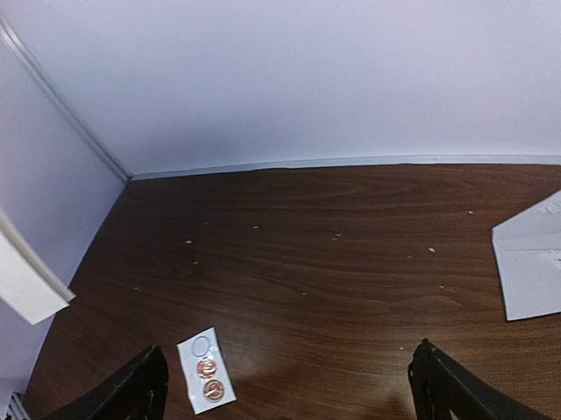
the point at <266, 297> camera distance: 41 cm
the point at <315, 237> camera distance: 44 cm
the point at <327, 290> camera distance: 38 cm
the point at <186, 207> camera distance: 60 cm
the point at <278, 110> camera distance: 50 cm
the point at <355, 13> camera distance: 33 cm
